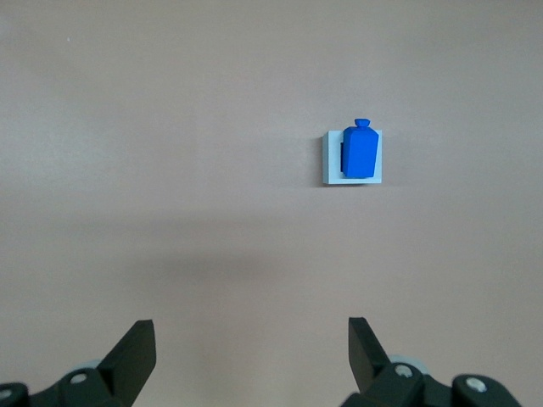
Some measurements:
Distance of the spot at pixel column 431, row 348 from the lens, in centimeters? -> 66.1 centimeters
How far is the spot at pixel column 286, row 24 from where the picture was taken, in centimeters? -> 61.8 centimeters
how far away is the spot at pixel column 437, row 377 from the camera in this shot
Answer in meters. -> 0.665 meters
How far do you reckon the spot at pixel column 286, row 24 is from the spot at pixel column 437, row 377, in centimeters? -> 76.8 centimeters
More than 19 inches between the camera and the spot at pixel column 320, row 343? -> Yes
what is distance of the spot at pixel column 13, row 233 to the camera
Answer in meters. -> 0.653 meters
